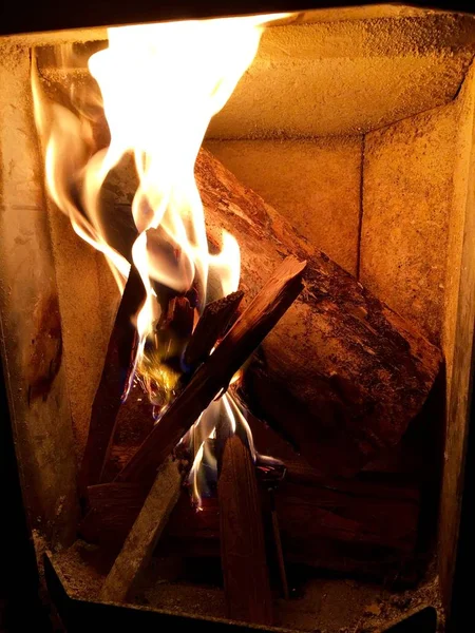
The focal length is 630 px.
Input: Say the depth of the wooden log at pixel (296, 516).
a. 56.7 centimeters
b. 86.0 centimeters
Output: a.
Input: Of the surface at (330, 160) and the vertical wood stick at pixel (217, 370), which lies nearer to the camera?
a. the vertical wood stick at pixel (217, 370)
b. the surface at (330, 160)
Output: a.
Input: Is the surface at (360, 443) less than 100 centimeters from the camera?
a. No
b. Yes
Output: b.
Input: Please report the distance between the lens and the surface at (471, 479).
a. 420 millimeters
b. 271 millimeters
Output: a.
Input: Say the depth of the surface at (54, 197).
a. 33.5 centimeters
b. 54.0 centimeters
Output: b.
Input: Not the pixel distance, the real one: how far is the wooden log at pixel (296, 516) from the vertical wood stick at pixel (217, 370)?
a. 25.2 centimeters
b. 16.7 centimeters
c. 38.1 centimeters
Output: b.
